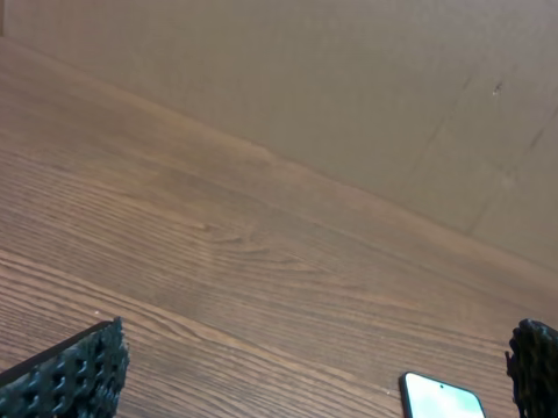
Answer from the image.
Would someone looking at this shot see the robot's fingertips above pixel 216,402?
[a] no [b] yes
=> [b] yes
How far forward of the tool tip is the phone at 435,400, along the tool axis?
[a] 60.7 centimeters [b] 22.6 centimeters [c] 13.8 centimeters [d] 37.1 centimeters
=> [c] 13.8 centimeters
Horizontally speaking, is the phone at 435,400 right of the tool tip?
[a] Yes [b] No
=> [a] Yes
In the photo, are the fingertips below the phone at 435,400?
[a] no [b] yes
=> [a] no
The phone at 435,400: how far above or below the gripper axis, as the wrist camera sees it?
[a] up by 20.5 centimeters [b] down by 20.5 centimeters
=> [b] down by 20.5 centimeters
